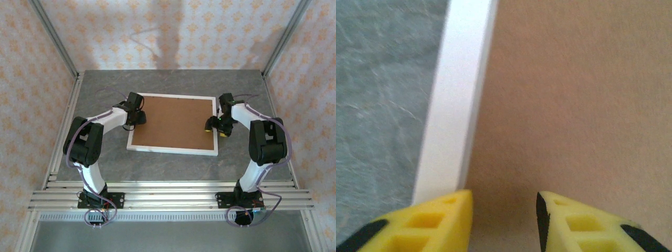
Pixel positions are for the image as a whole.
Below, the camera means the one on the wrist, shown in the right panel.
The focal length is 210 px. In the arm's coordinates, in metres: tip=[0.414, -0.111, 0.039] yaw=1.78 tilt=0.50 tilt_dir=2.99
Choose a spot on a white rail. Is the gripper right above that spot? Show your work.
White rail: at (454, 104)
Spot straight below the gripper: (495, 186)
Offset right in the image ~ -0.022 m
Offset up in the image ~ 0.046 m
Image right, in the arm's axes = (cos(yaw), sin(yaw)) = (cos(1.78), sin(1.78)) = (-0.208, 0.978)
Image up, in the arm's axes = (-sin(yaw), cos(yaw)) = (-0.978, -0.208)
Move = offset right * image right + offset up * image up = -0.022 * (-0.208, 0.978) + 0.046 * (-0.978, -0.208) = (-0.040, -0.031) m
New position = tip + move = (0.414, -0.111) + (-0.040, -0.031) = (0.374, -0.142) m
Distance to move = sqrt((-0.040)**2 + (-0.031)**2) = 0.051 m
Lined up (within 0.02 m)? 0.051 >= 0.02, so no
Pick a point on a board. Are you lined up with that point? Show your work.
Board: at (572, 94)
Spot straight below the gripper: (495, 186)
Offset right in the image ~ 0.048 m
Offset up in the image ~ 0.054 m
Image right, in the arm's axes = (cos(yaw), sin(yaw)) = (cos(1.78), sin(1.78)) = (-0.208, 0.978)
Image up, in the arm's axes = (-sin(yaw), cos(yaw)) = (-0.978, -0.208)
Move = offset right * image right + offset up * image up = 0.048 * (-0.208, 0.978) + 0.054 * (-0.978, -0.208) = (-0.063, 0.036) m
New position = tip + move = (0.414, -0.111) + (-0.063, 0.036) = (0.351, -0.075) m
Distance to move = sqrt((-0.063)**2 + 0.036**2) = 0.073 m
Lined up (within 0.02 m)? 0.073 >= 0.02, so no
